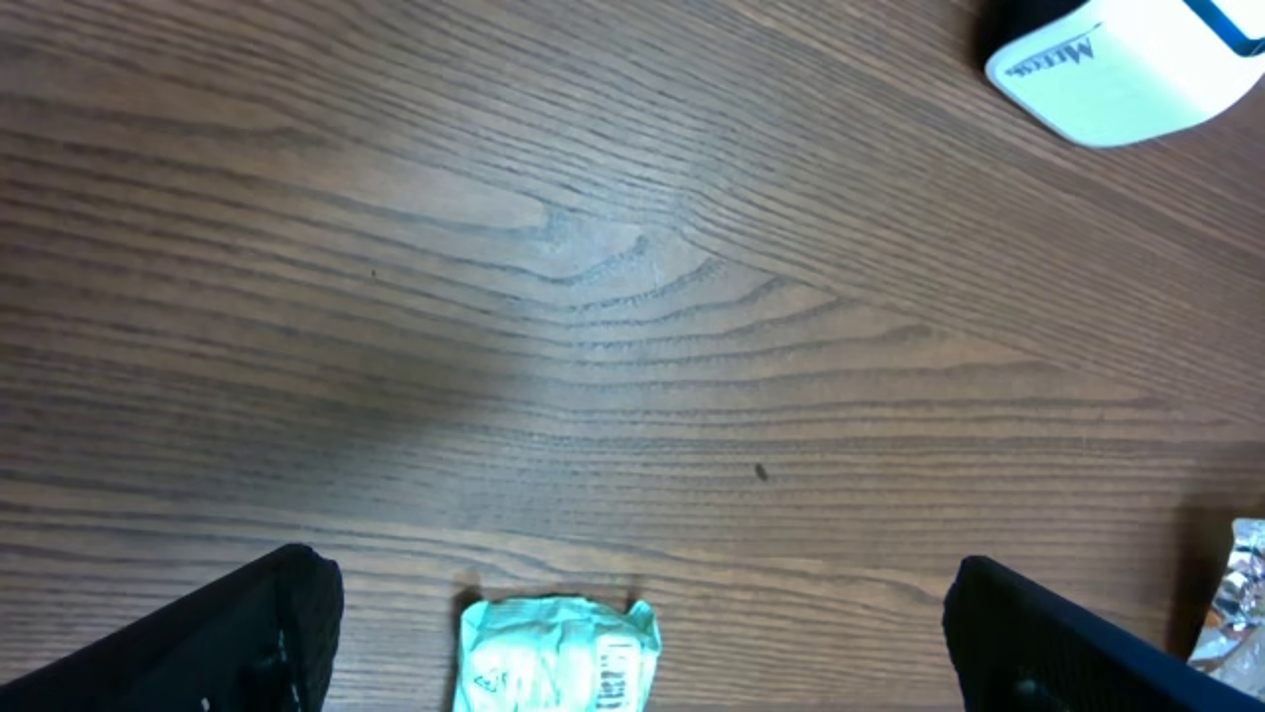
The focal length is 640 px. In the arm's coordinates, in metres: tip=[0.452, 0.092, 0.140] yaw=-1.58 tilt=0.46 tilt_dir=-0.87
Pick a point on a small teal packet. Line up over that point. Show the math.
Small teal packet: pixel (556, 655)
Where the gripper would land: (489, 387)
Error right in the image ≈ 0.018 m
Error up in the image ≈ -0.098 m
Image right, in the arm's axes = (cos(yaw), sin(yaw)) = (cos(-1.58), sin(-1.58)) = (-0.009, -1.000)
Image up, in the arm's axes = (-sin(yaw), cos(yaw)) = (1.000, -0.009)
Move = error right * image right + error up * image up = 0.018 * (-0.009, -1.000) + (-0.098) * (1.000, -0.009) = (-0.098, -0.017) m
Goal = tip + move = (0.452, 0.092) + (-0.098, -0.017) = (0.354, 0.075) m
Length of the move = sqrt((-0.098)^2 + (-0.017)^2) = 0.099 m
Lined up before the move (within 0.02 m)? 0.099 >= 0.02, so no
